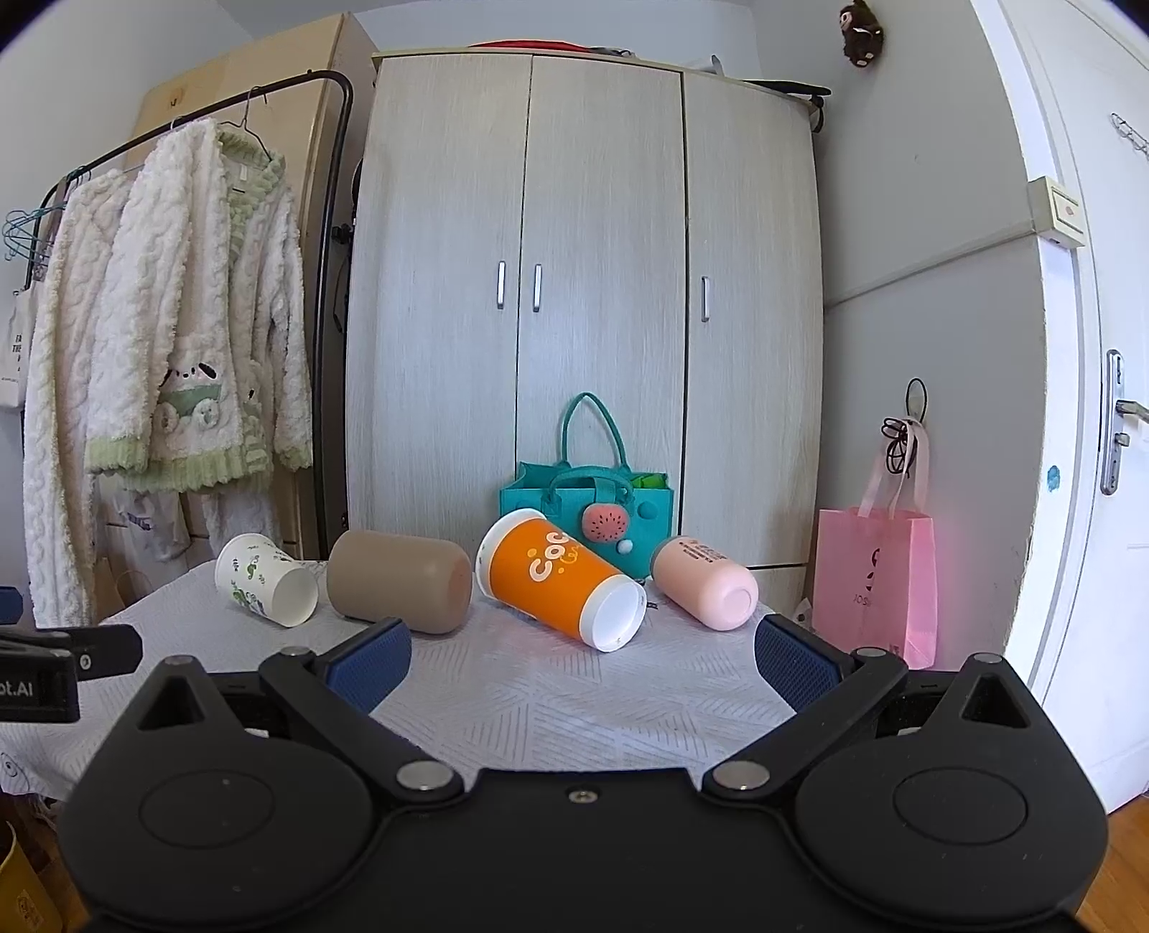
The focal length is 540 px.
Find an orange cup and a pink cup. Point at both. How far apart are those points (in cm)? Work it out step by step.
Orange cup: pixel (561, 579), depth ~ 40.3 cm
Pink cup: pixel (703, 582), depth ~ 43.3 cm
Gap across the image ~ 11.7 cm
Depth gap = 43.3 - 40.3 = 3.0 cm
Distance = sqrt(gap across the image**2 + depth gap**2) = sqrt(11.7**2 + 3.0**2) = 12.1 cm
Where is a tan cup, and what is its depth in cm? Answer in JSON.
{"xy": [398, 579], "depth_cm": 38.7}
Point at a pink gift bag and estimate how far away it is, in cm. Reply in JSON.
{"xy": [875, 582], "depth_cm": 84.8}
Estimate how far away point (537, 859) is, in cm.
4.4
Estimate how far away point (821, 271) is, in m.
1.109
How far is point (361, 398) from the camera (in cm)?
100.5
